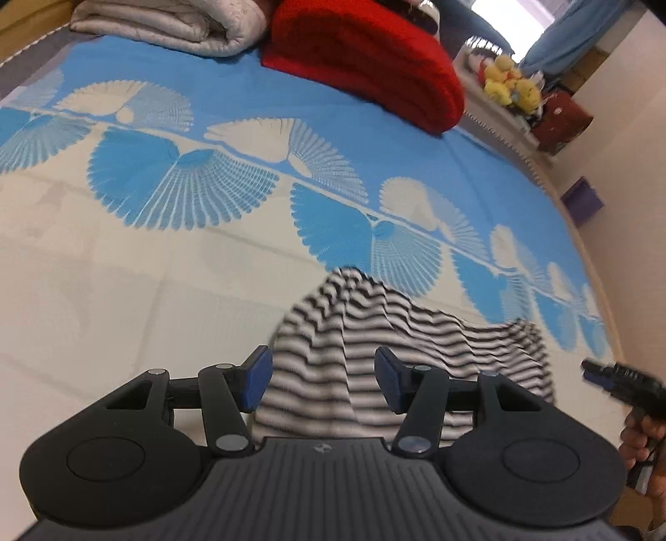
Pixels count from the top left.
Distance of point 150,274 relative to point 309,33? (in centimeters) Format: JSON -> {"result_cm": 61.5}
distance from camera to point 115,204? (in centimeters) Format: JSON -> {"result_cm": 28.7}
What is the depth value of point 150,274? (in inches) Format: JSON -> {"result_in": 10.8}
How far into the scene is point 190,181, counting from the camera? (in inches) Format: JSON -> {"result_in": 13.7}
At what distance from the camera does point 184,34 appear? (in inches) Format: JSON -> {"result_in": 18.4}
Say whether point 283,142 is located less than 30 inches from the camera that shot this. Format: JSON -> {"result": true}
